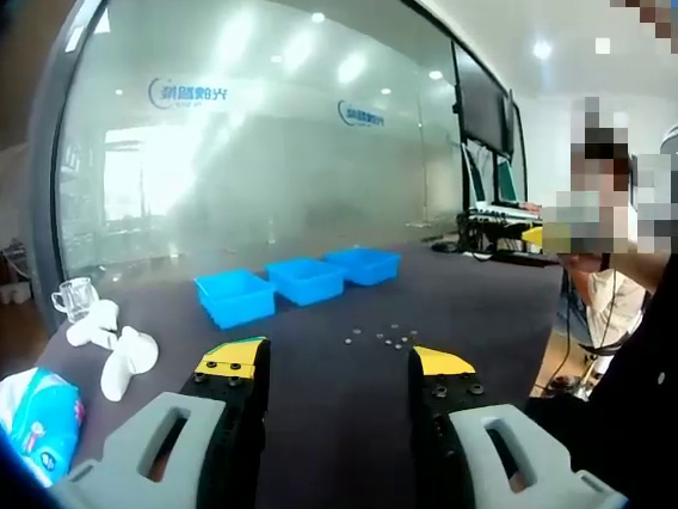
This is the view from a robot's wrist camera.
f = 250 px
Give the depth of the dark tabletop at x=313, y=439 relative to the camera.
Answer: approximately 0.179 metres
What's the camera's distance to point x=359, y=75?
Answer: approximately 0.843 metres
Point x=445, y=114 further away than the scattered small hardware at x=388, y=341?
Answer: yes
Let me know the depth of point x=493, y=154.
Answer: approximately 1.286 metres
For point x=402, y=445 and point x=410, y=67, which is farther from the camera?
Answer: point x=410, y=67
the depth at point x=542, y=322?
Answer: approximately 0.308 metres
